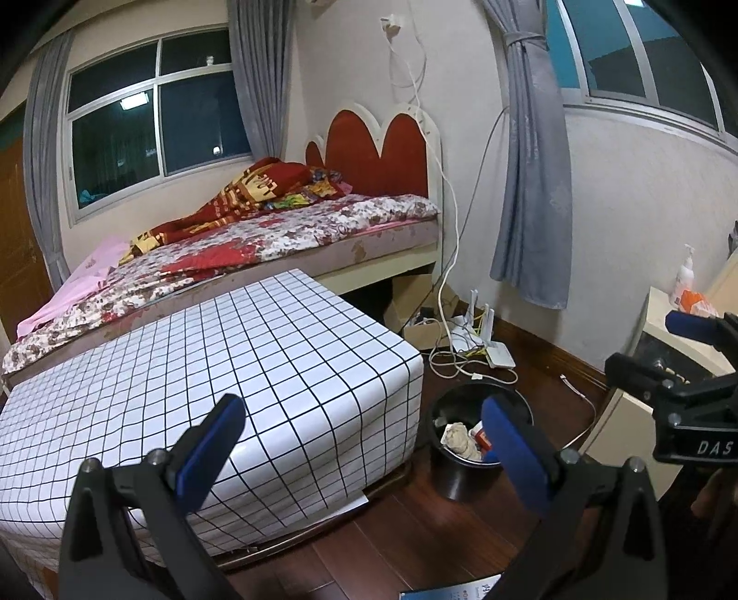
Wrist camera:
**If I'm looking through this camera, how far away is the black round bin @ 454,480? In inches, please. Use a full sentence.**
From the lens, the black round bin @ 454,480 is about 20.5 inches away.

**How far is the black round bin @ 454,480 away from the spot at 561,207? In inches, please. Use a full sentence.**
The Euclidean distance from the black round bin @ 454,480 to the spot at 561,207 measures 30.0 inches.

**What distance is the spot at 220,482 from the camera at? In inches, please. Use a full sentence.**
Along the camera's viewing axis, the spot at 220,482 is 10.7 inches out.

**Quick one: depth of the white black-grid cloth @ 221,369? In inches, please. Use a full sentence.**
Along the camera's viewing axis, the white black-grid cloth @ 221,369 is 17.3 inches out.

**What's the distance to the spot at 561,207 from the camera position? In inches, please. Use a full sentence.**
The spot at 561,207 sits 23.9 inches from the camera.

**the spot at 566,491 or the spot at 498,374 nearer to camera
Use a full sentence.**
Checking the spot at 566,491 against the spot at 498,374, the one with less depth is the spot at 566,491.

